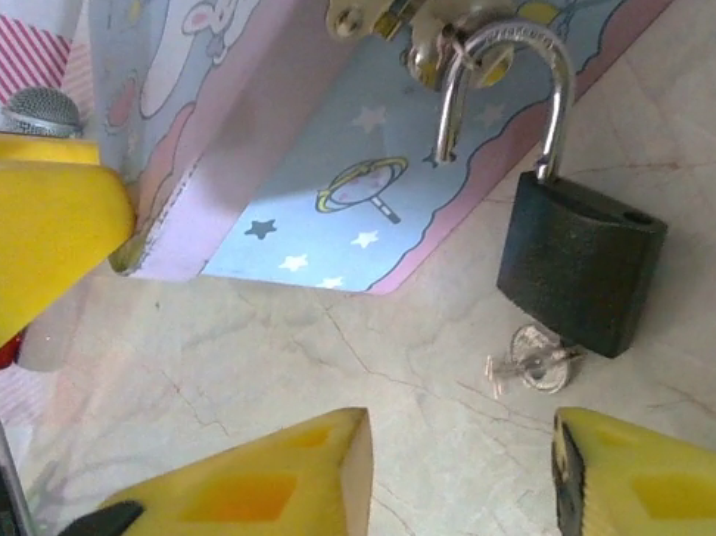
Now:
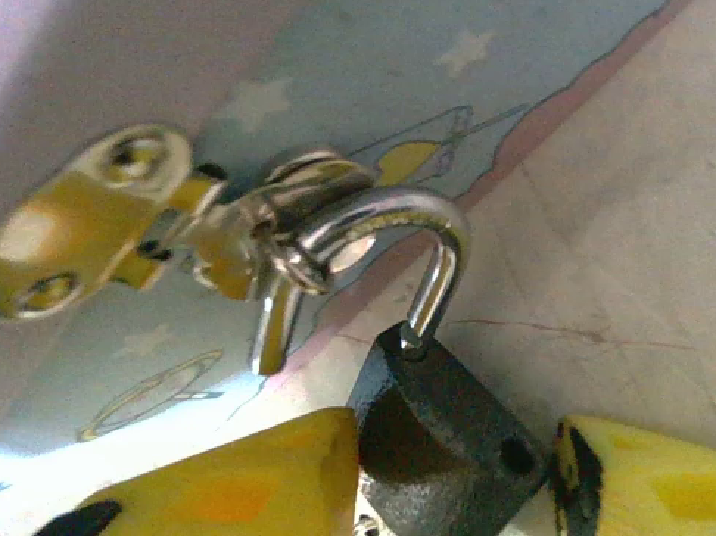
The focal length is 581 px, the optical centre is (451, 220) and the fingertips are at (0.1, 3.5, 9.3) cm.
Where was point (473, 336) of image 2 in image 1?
[586, 181]
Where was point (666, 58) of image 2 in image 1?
out of view
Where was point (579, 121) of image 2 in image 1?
[666, 19]
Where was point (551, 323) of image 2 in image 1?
[642, 161]
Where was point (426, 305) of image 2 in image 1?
[550, 136]
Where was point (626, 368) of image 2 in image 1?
[696, 184]
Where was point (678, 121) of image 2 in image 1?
out of view
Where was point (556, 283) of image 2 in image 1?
[646, 133]
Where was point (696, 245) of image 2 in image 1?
out of view
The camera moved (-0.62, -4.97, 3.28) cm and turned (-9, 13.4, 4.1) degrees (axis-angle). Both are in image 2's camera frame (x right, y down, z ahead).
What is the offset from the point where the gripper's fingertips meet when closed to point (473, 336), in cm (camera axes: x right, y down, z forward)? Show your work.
In image 1: (586, 181)
Lens distortion: small
Corrected for the turn = (586, 181) rotated by (9, -13.4, -4.1) degrees = (443, 85)
Shift in y = 85 - 336 = -251 px
Pixels from centre = 85 - 220 = -135 px
Depth = (focal length · move down - pixels from centre · move ahead) / shift = (581 · (-4.97) - (-135) · 3.28) / (-251) = (-2887.57 - (-442.8)) / (-251) = -2444.77 / (-251) = 9.7 cm
Right of the camera = (x - centre x) · depth / focal length = (473 - 451) · 9.7 / 581 = 0.4 cm
Down from the camera = (y - centre y) · depth / focal length = (336 - 220) · 9.7 / 581 = 1.9 cm
From the fingertips = (right, down, depth) - fingertips = (0.4, 1.9, 9.7) - (0.1, 3.5, 9.3) = (0.3, -1.6, 0.4) cm
Between the fingers? maybe
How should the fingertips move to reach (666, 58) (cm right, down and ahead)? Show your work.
In image 1: out of view, so can't triangulate
Depth by eye ≈ 8.3 cm
Right of the camera = (x - centre x) · depth / focal length = (666 - 451) · 8.3 / 581 = 3.1 cm
Down from the camera = (y - centre y) · depth / focal length = (58 - 220) · 8.3 / 581 = -2.3 cm
From the fingertips = (right, down, depth) - fingertips = (3.1, -2.3, 8.3) - (0.1, 3.5, 9.3) = (3.0, -5.8, -1.0) cm
Between the fingers? no
